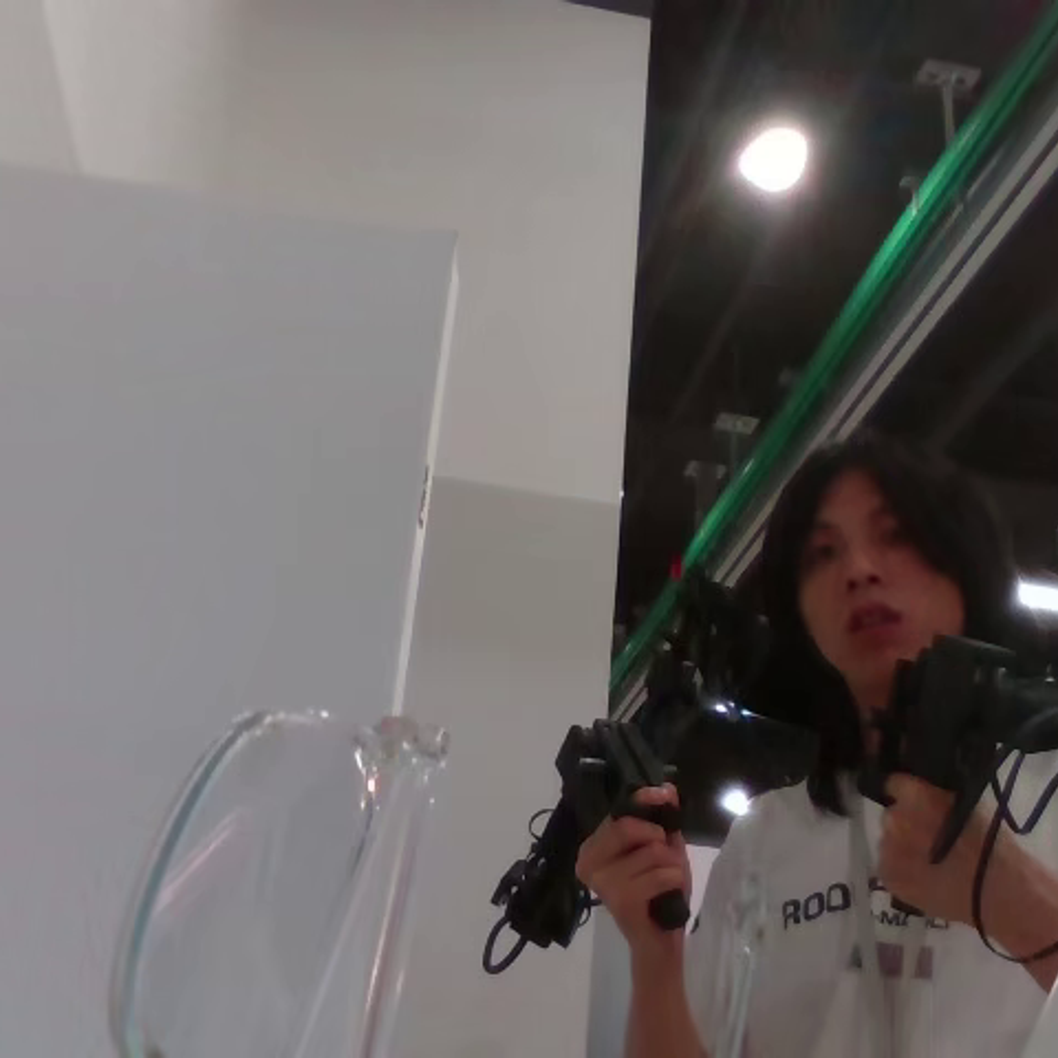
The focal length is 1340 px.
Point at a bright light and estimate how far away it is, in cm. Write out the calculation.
Pixel: (774, 155)
Endpoints: (752, 183), (802, 133)
Apparent size = √((802 − 752)² + (183 − 133)²) = 71 px
True size ≈ 18.6 cm
Depth = focal length × true size ÷ apparent size = 1340 × 18.6 ÷ 71 = 351.0 cm
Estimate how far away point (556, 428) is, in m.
2.158
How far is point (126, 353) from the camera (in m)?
0.900
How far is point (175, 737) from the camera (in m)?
0.786
